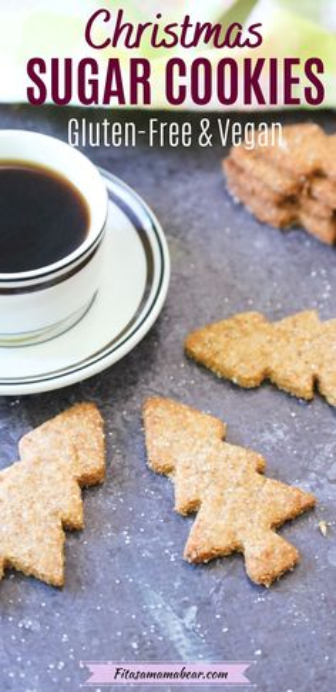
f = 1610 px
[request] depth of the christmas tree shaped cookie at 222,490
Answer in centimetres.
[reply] Maybe 53.5 cm.
